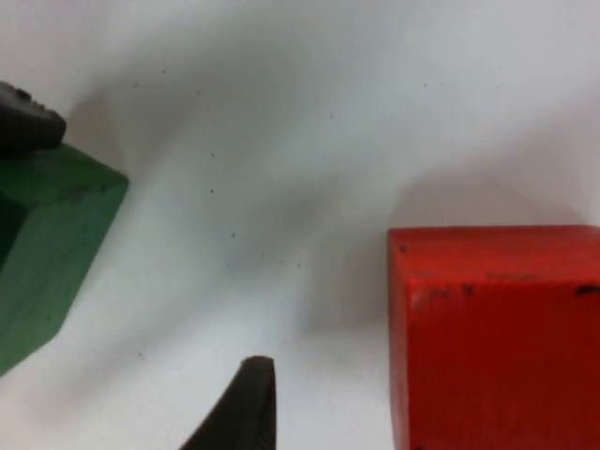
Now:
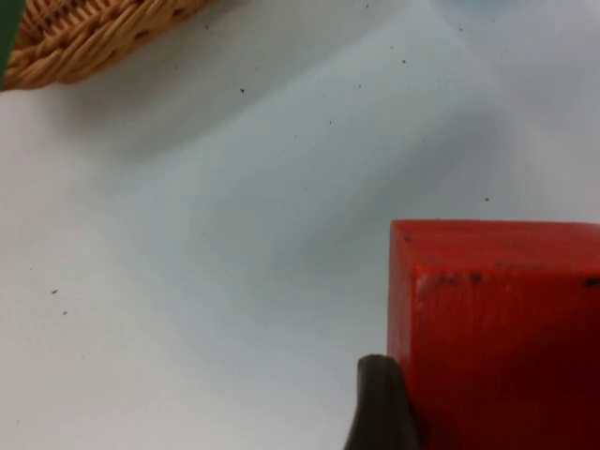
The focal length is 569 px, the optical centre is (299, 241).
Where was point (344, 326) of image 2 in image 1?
hidden
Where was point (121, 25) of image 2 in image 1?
out of view
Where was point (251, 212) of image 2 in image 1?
[256, 24]
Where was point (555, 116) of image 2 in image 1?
out of view
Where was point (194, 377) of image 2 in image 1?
[157, 362]
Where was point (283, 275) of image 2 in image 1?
[327, 167]
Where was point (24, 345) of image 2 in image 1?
out of view
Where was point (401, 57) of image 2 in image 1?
out of view
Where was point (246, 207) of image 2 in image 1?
[243, 13]
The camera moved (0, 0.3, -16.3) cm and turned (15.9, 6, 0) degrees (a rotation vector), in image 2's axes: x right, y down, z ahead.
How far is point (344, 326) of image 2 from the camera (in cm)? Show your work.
In image 1: hidden, so can't triangulate
Estimated depth ≈ 30.5 cm
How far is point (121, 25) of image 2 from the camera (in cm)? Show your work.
In image 1: out of view, so can't triangulate
Estimated depth ≈ 25.0 cm
